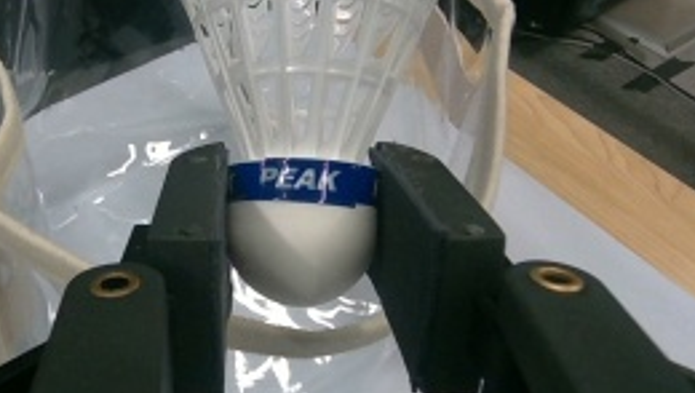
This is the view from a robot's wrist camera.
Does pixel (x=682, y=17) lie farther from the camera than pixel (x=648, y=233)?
yes
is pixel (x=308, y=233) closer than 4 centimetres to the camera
no
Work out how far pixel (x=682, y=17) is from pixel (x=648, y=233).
168.5 centimetres
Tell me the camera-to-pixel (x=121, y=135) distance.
42.5 centimetres
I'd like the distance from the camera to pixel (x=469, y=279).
8.2 centimetres
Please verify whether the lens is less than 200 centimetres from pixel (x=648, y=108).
yes
